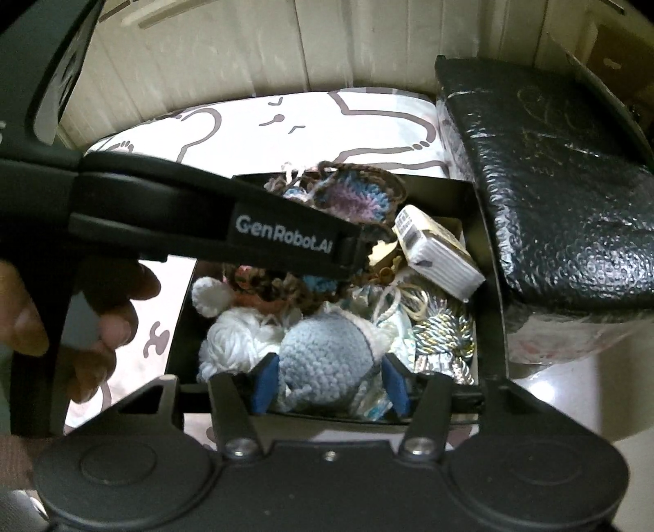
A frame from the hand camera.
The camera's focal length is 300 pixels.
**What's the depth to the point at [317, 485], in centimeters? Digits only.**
4.6

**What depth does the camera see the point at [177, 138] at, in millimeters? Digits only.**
393

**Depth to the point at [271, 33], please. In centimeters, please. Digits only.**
32.1

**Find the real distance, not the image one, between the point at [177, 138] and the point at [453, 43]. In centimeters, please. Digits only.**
43.5

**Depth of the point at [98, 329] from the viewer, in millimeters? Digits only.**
86

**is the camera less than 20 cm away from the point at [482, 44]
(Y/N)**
N

